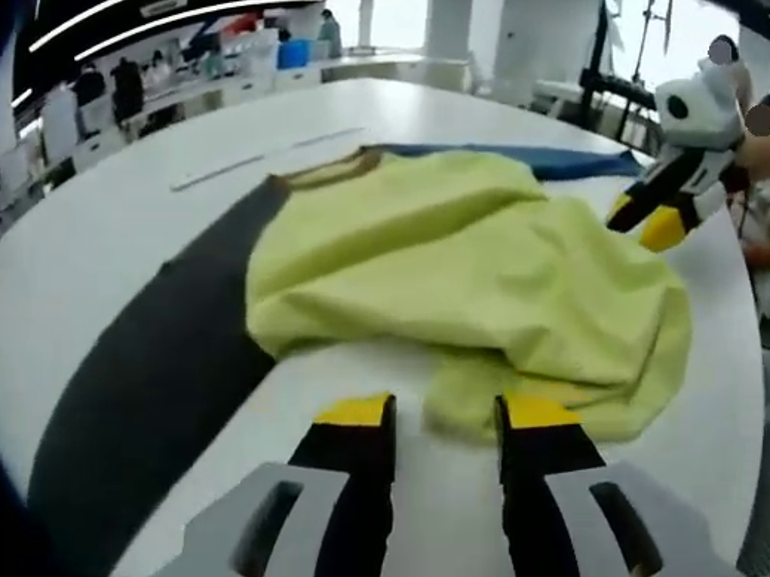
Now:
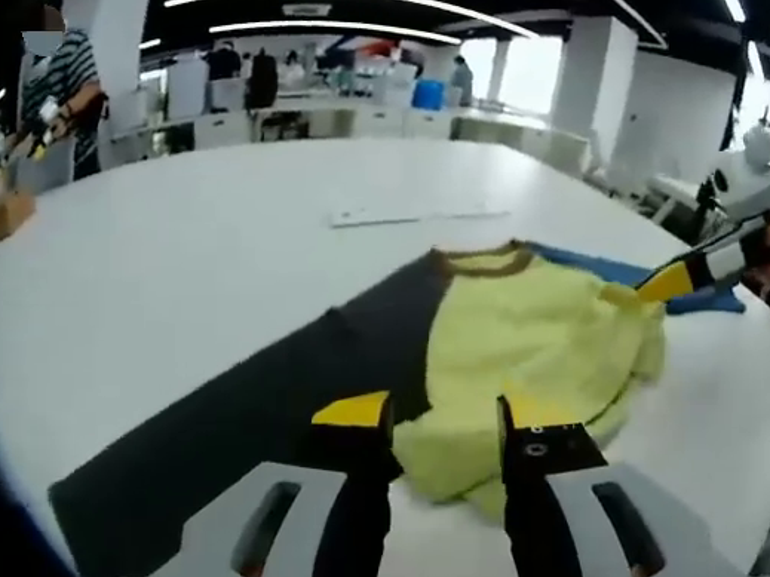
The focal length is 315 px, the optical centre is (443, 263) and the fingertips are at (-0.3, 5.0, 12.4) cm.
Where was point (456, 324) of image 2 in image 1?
[287, 232]
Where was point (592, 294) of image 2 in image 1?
[449, 170]
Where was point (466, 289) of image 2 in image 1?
[303, 201]
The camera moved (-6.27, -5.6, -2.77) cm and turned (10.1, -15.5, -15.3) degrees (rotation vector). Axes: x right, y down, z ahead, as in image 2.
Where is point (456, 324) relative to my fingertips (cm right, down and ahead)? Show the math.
In image 1: (287, 232)
Lens distortion: too large to triangulate
Depth by eye ≈ 26.8 cm
Right of the camera = (x − centre x) × depth ÷ focal length = (456 − 443) × 26.8 ÷ 315 = 1.1 cm
Down from the camera = (y − centre y) × depth ÷ focal length = (324 − 263) × 26.8 ÷ 315 = 5.2 cm
Offset = (right, down, depth) − fingertips = (1.1, 5.2, 26.8) − (-0.3, 5.0, 12.4) = (1.4, 0.2, 14.4) cm
Would closing now pinch that exact spot? no
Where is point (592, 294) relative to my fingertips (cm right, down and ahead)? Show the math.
In image 1: (449, 170)
Lens distortion: too large to triangulate
Depth by eye ≈ 31.6 cm
Right of the camera ≈ 16.4 cm
Down from the camera ≈ 3.4 cm
Offset = (right, down, depth) − fingertips = (16.4, 3.4, 31.6) − (-0.3, 5.0, 12.4) = (16.7, -1.6, 19.2) cm
Would closing now pinch that exact spot? no
